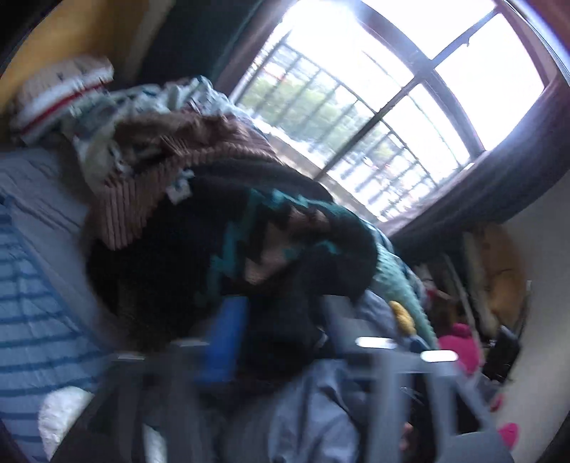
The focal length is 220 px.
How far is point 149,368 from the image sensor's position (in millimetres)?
51

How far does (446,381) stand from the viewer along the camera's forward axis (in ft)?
0.141

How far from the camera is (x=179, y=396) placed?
0.044 metres

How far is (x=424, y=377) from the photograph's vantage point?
0.160ft

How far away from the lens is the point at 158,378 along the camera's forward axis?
49 mm

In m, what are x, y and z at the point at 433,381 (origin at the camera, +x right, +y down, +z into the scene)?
(0.047, 0.045, 0.045)

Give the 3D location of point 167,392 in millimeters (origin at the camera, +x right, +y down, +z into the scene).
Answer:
(-33, 43, 44)

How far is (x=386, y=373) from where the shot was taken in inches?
2.06

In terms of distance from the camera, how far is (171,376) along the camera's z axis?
5.0 cm

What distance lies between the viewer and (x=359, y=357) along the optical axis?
62 mm

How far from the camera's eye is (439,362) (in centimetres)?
5.2
